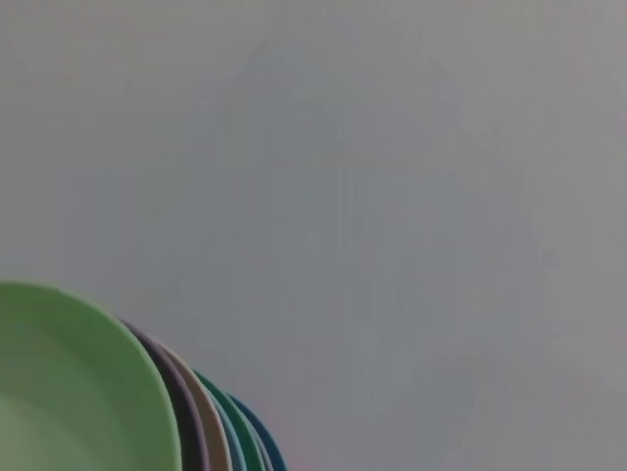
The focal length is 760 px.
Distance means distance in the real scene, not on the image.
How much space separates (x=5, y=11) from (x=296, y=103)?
254 millimetres

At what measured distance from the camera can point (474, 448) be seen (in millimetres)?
522

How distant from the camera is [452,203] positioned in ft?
1.869

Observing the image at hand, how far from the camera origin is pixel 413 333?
21.56 inches

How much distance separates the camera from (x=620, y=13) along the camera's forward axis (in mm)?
596

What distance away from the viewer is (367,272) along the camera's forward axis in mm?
562

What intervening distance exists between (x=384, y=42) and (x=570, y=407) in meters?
0.307

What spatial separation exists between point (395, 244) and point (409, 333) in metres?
0.066

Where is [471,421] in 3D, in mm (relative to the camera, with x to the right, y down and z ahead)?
(108, 128, 527)

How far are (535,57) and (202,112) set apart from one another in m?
0.263

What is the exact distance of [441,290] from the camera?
554 millimetres

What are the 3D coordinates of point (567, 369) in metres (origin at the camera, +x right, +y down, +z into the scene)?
(0.175, 0.092, 0.531)

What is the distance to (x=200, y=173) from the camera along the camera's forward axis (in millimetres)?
590

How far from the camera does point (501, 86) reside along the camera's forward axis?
59.0 cm

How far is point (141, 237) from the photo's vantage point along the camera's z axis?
22.83 inches

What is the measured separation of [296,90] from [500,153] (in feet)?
0.542

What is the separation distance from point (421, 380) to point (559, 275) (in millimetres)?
125

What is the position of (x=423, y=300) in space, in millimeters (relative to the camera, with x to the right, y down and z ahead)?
(80, 47, 553)
